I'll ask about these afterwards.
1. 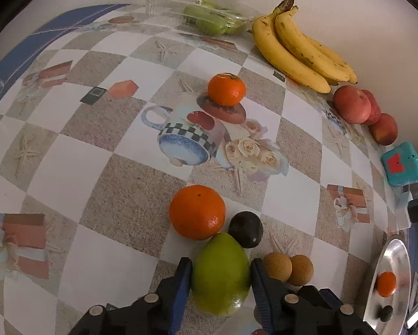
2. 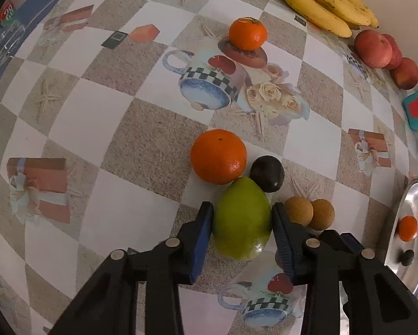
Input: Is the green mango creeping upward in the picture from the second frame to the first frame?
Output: No
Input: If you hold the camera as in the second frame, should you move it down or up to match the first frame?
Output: Up
